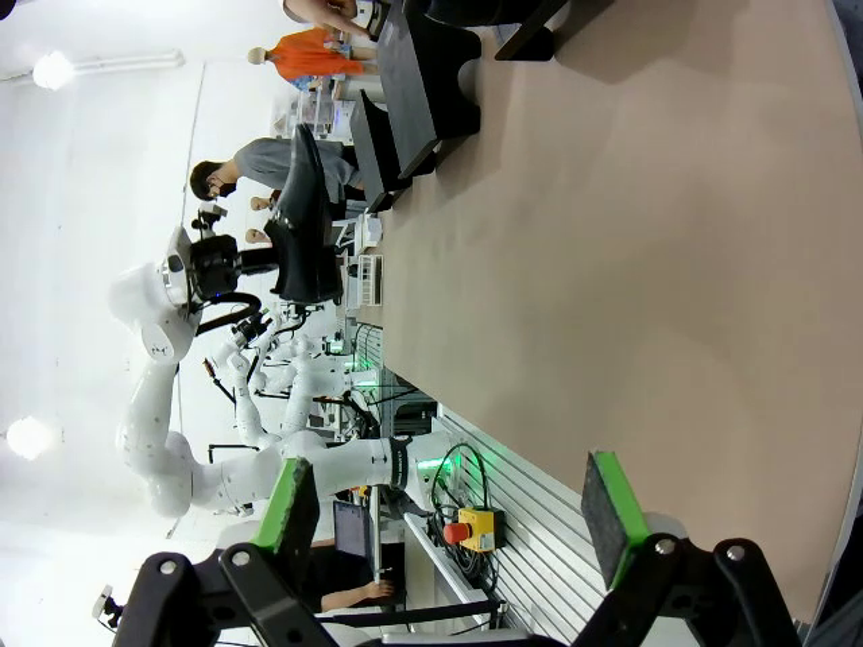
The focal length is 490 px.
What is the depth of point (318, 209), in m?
0.687
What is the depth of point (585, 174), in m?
0.378
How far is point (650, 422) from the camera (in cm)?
30.3
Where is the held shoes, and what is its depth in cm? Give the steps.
Position in the image: (304, 223)
Edges: (269, 218), (330, 211)
Apparent size = √((330 - 269)² + (218 - 211)²) = 61 px
Real size ≈ 9.2 cm
Depth = focal length × real size / apparent size = 490 × 9.2 / 61 = 73.9 cm
